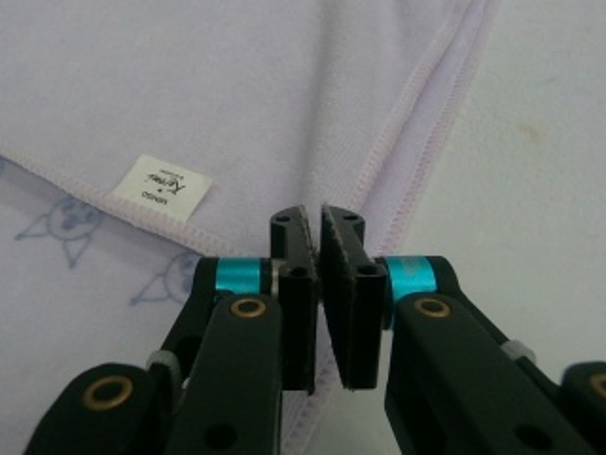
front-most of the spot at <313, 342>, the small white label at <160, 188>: the spot at <313, 342>
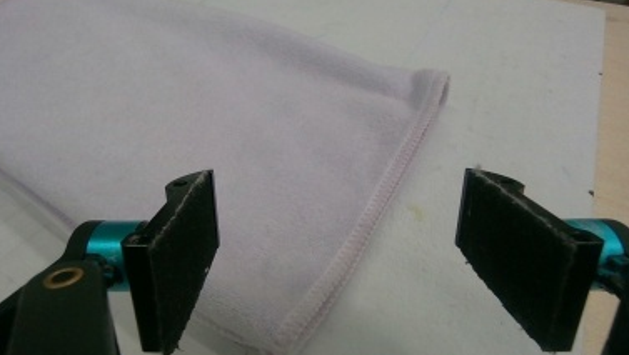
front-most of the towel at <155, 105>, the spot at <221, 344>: the spot at <221, 344>
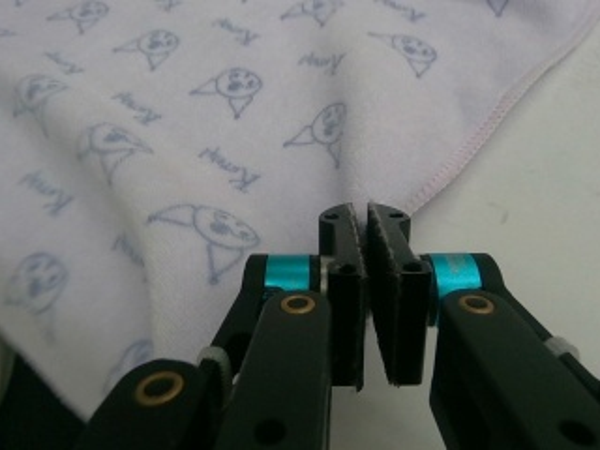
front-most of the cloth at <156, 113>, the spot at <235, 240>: the spot at <235, 240>
